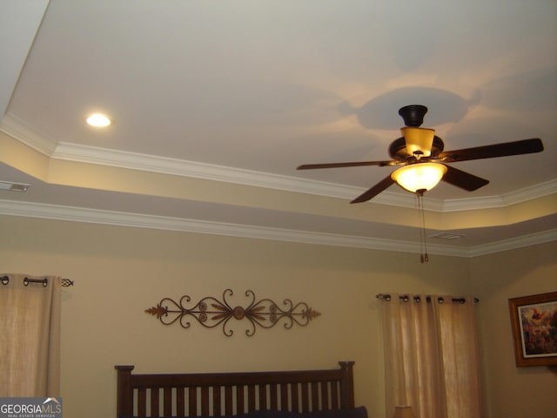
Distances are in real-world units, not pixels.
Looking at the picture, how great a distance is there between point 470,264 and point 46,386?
3863 millimetres

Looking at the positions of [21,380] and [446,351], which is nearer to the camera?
[21,380]

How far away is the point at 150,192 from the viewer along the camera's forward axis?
3.57 meters

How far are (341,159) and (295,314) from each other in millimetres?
1409

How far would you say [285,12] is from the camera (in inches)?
85.2

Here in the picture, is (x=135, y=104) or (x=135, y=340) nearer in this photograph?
(x=135, y=104)

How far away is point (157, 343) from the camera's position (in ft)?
12.8

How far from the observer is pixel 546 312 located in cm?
471

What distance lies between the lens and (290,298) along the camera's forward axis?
449 cm

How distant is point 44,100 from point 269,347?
243cm

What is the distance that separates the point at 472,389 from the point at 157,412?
108 inches

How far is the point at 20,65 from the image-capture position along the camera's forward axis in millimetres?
2193

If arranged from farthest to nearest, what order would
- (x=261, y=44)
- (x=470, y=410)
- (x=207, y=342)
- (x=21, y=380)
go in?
(x=470, y=410) > (x=207, y=342) > (x=21, y=380) > (x=261, y=44)

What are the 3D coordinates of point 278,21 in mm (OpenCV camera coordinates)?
(2, -728, 2217)

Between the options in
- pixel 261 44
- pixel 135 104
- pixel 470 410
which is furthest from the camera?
pixel 470 410

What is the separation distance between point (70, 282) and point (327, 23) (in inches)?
97.5

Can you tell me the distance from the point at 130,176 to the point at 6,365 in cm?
134

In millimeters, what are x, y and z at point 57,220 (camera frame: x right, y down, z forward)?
(-1471, 78, 3791)

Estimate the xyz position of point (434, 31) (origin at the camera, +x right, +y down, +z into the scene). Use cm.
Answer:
(63, -72, 231)

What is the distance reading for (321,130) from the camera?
10.6 ft

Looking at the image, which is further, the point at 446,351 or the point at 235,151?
the point at 446,351

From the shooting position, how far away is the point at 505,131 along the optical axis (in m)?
3.30

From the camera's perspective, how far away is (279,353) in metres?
4.34
